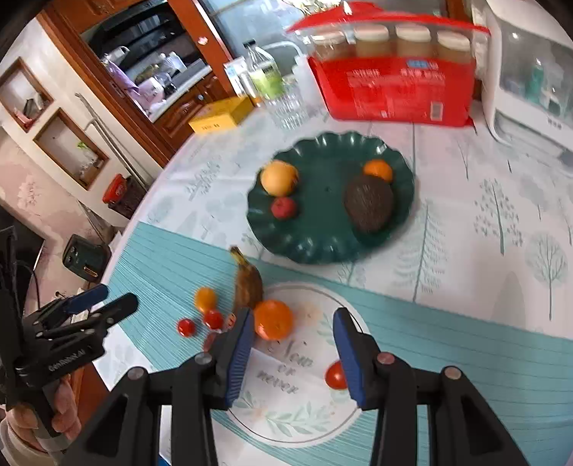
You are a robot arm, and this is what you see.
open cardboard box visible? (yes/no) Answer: No.
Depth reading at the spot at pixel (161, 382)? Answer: About 62 mm.
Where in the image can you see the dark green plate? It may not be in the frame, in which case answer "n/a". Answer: (312, 242)
